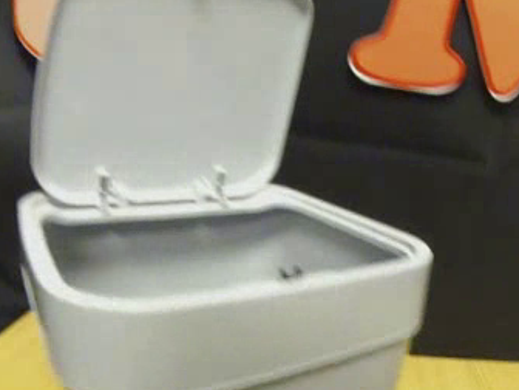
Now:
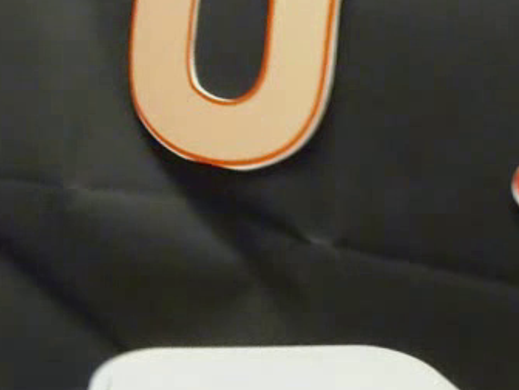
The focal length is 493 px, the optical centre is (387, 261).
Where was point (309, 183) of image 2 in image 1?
hidden
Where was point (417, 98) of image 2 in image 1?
hidden
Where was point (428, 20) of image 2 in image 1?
out of view
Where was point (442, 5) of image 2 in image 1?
out of view
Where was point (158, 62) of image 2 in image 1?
out of view
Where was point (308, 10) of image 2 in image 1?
out of view
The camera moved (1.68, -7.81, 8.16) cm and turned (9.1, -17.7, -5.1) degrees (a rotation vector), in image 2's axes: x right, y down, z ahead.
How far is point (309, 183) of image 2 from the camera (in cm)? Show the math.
In image 1: hidden, so can't triangulate
Depth ≈ 49.7 cm
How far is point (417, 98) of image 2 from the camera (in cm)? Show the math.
In image 1: hidden, so can't triangulate
Depth ≈ 44.1 cm
